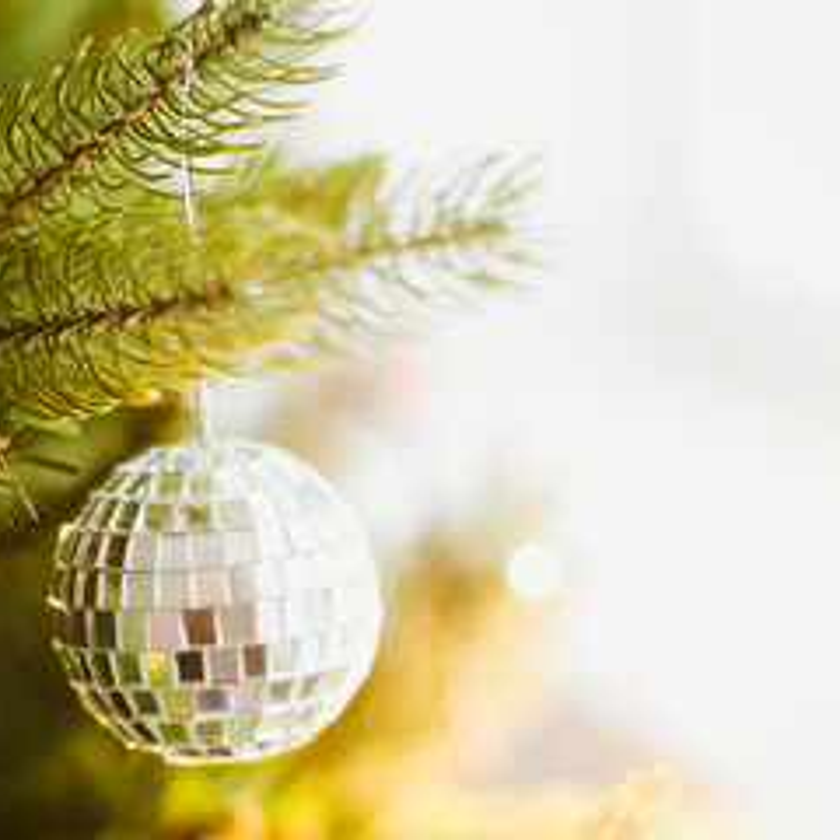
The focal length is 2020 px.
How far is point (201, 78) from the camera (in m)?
0.280
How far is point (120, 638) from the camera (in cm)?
31.3
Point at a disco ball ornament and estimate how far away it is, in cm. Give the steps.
Location: (215, 603)
Opposite edges: (57, 565), (376, 638)
Size in the image = sqrt((376 - 57)^2 + (638 - 565)^2) = 327 px
Real size: about 5.1 cm
Distance = focal length * real size / size in the image = 2020 * 5.1 / 327 = 31.5 cm
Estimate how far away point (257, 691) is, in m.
0.314
